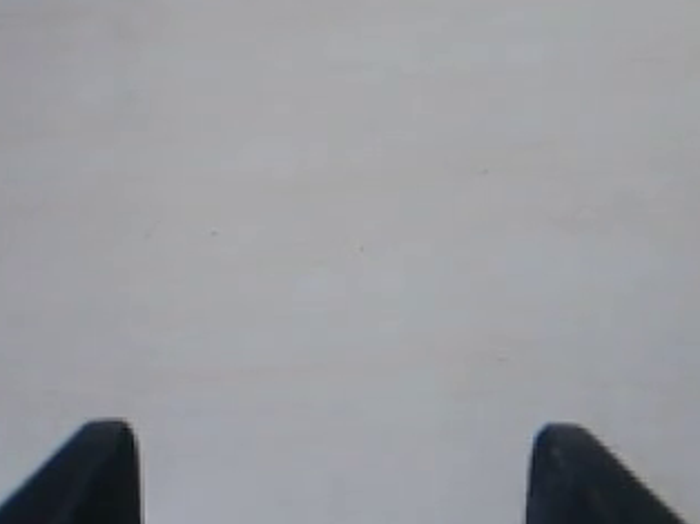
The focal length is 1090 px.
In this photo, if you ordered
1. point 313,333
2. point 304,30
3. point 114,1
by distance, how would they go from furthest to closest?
point 114,1 > point 304,30 > point 313,333

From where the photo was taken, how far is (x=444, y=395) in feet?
1.313

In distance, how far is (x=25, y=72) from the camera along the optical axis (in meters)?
0.535

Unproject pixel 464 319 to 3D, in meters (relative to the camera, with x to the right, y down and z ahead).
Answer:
(0.043, 0.022, 0.416)

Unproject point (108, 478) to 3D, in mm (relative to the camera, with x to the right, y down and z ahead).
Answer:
(-23, 20, 103)

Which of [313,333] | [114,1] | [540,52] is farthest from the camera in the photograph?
[114,1]

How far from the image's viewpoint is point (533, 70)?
1.574 ft

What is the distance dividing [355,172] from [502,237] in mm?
71

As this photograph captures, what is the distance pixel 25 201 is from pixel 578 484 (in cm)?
42.2

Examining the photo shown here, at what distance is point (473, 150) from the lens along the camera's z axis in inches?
18.13

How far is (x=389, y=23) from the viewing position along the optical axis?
1.678 feet

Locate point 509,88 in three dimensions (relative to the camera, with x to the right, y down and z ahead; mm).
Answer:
(70, -76, 477)

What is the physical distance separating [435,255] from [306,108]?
0.334 ft

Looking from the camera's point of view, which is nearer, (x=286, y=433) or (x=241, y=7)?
(x=286, y=433)

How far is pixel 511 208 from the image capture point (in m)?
0.441

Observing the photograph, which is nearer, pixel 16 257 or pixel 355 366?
pixel 355 366

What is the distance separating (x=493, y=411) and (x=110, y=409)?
0.145 m

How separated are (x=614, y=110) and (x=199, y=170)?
7.07 inches

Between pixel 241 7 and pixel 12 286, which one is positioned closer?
pixel 12 286

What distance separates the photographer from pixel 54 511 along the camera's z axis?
0.311ft

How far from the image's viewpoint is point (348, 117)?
483mm

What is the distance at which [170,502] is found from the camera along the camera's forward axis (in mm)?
395

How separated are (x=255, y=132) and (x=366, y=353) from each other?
12.7 cm
